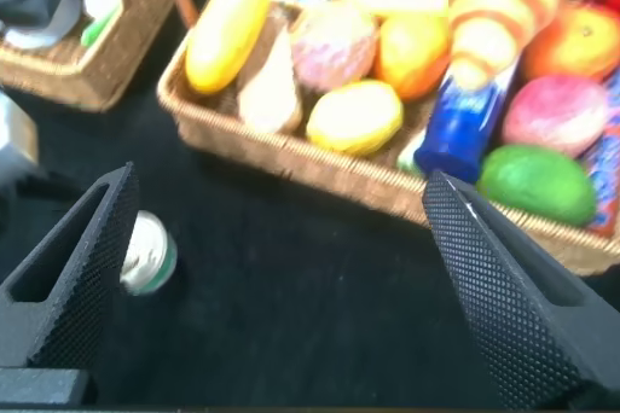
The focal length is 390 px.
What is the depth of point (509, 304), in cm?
8.6
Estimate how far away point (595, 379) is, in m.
0.065
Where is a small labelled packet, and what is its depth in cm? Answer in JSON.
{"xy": [606, 158], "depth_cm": 31.1}
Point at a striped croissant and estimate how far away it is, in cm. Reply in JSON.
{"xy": [503, 9], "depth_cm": 28.1}
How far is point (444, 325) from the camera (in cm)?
31.4
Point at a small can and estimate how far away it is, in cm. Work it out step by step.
Location: (151, 254)
Endpoints: (141, 294), (161, 222)
Apparent size = sqrt((161 - 141)**2 + (294 - 222)**2) = 75 px
Actual size ~ 6.4 cm
Depth = focal length * actual size / apparent size = 390 * 6.4 / 75 = 33.3 cm
